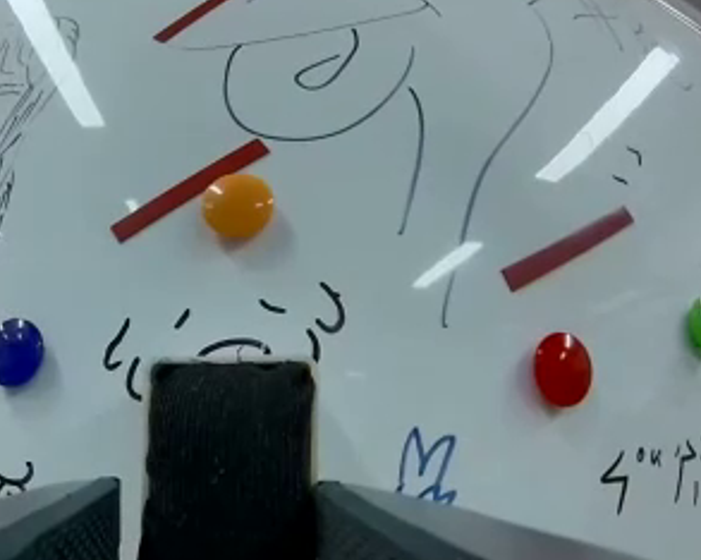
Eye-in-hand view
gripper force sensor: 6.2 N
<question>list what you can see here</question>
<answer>whiteboard, round magnets, red strips, dark block, marker doodles, gripper jaws</answer>
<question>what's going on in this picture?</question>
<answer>a gripper is up close to a whiteboard covered in marker doodles, with a dark block between its jaws and some colorful round magnets and red strips stuck on the board.</answer>
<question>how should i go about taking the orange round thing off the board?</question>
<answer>grip its sides and pull straight off</answer>
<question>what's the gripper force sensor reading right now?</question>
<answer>it's reading 6.2 N.</answer>
<question>Calculate the distance from the eraser located at column 226, row 441 to the whiteboard located at column 398, row 8. Reply in plain English.</question>
<answer>Straight-line distance, the eraser located at column 226, row 441 to the whiteboard located at column 398, row 8: 0.274 m.</answer>
